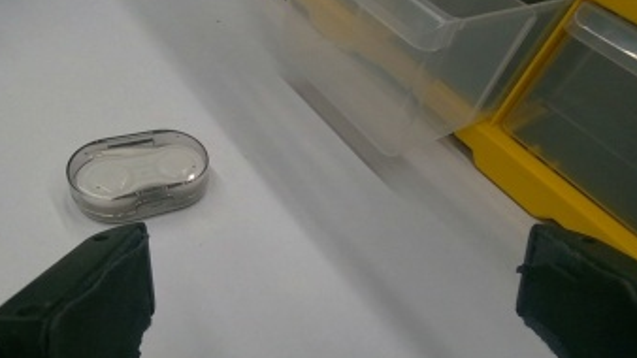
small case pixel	(138, 172)
